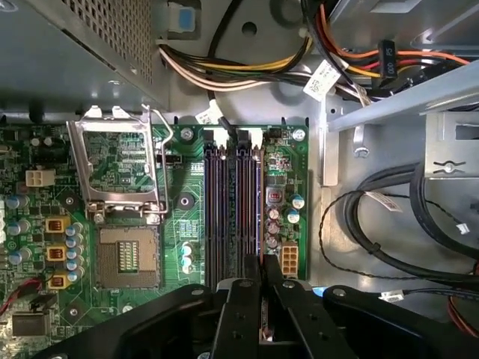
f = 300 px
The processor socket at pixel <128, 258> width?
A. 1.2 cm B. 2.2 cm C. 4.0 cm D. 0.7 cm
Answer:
C. 4.0 cm
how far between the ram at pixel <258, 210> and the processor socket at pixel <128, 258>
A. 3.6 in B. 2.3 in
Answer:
A. 3.6 in
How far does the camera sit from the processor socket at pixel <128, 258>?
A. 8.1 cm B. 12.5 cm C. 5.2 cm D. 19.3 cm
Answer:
D. 19.3 cm
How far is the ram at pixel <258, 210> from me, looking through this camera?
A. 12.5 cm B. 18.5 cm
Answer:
B. 18.5 cm
